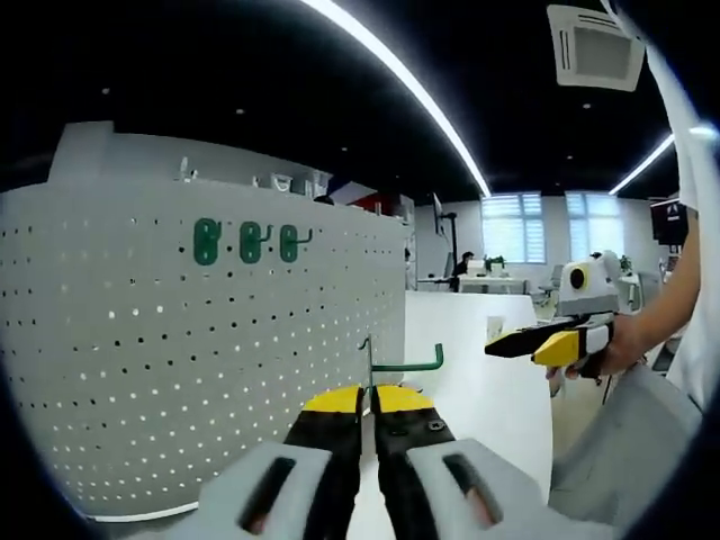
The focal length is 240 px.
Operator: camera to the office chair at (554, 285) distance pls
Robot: 417.5 cm.
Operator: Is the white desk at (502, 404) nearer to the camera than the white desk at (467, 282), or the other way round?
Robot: The white desk at (502, 404).
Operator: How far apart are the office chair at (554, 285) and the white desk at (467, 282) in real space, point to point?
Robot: 300.2 cm.
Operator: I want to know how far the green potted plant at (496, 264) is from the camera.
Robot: 359.0 cm.
